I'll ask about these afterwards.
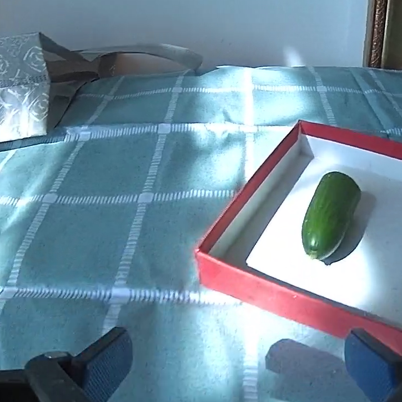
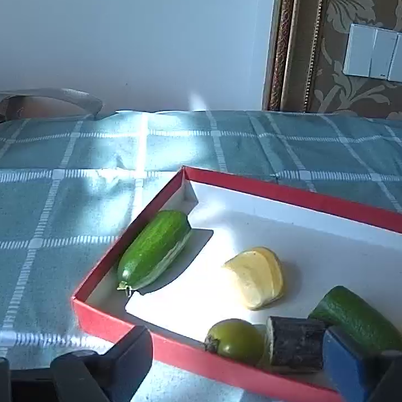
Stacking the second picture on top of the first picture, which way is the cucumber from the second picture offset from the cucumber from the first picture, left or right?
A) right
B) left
B) left
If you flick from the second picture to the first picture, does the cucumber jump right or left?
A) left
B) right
B) right
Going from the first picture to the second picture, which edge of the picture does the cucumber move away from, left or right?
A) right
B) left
A) right
